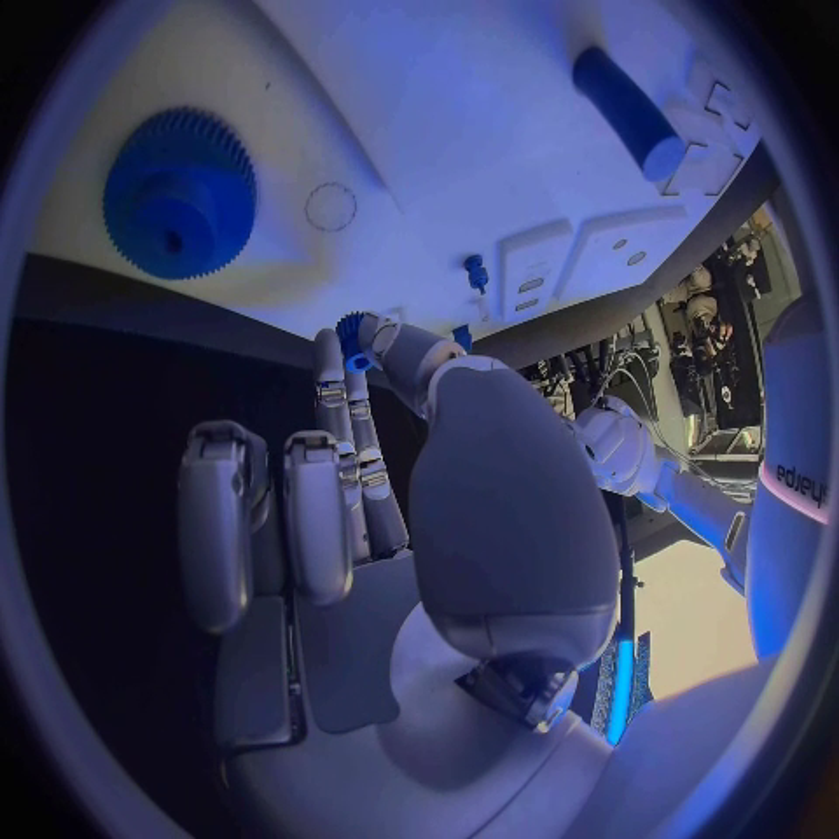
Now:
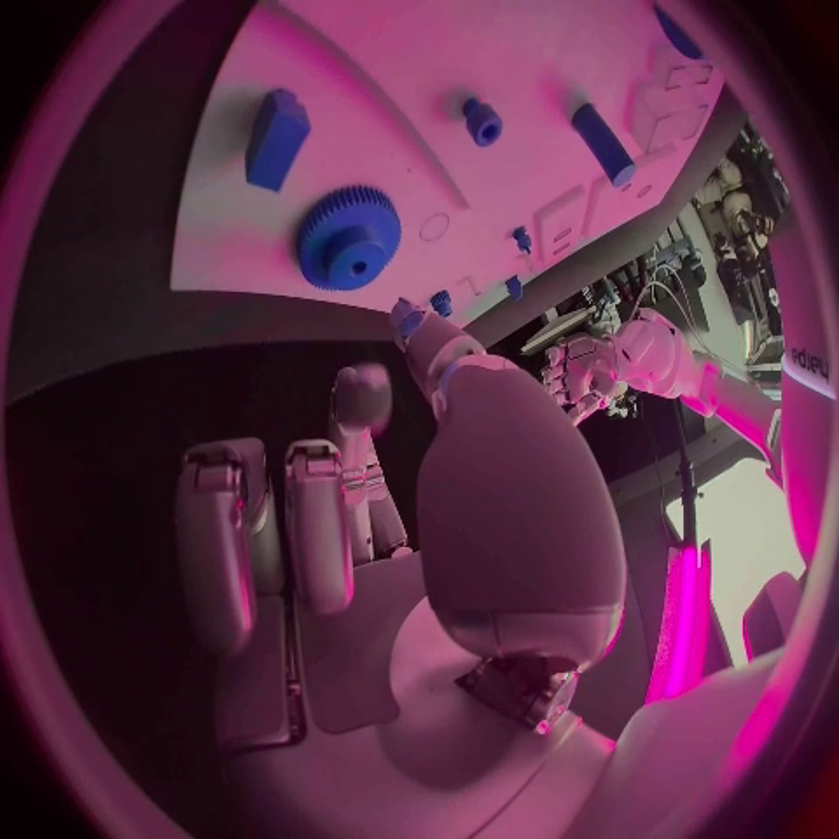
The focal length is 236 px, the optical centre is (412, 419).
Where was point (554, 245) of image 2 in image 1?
[519, 297]
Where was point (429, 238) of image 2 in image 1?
[326, 228]
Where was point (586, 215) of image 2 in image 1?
[564, 268]
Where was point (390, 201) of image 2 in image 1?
[241, 144]
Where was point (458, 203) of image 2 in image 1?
[372, 178]
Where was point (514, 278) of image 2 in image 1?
[464, 329]
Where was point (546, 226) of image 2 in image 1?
[511, 263]
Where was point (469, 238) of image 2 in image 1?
[396, 248]
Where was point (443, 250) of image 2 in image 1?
[353, 256]
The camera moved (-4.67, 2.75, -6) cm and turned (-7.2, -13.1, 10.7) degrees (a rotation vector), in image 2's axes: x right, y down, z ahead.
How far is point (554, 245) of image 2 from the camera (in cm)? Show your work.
Match in image 1: (519, 297)
Lens distortion: too large to triangulate
Estimated depth ≈ 22.1 cm
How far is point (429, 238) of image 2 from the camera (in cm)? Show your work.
Match in image 1: (326, 228)
Lens distortion: too large to triangulate
Estimated depth ≈ 15.6 cm
